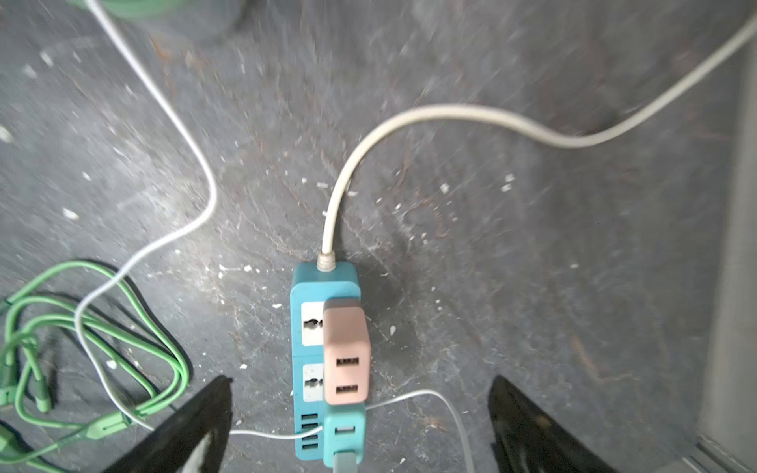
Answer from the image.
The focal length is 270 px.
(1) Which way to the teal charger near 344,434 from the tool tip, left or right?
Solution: Left
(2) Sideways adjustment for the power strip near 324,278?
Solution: 0.029 meters left
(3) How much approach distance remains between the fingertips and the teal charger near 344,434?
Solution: 0.031 meters
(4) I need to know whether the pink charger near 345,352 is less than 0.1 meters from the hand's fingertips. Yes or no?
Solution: Yes
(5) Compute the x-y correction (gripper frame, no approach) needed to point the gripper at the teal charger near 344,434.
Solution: 0.013 meters left; 0.084 meters down
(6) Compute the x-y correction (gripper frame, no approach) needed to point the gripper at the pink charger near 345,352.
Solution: 0.011 meters left; 0.028 meters down
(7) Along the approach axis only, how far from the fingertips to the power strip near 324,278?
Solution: 0.089 meters
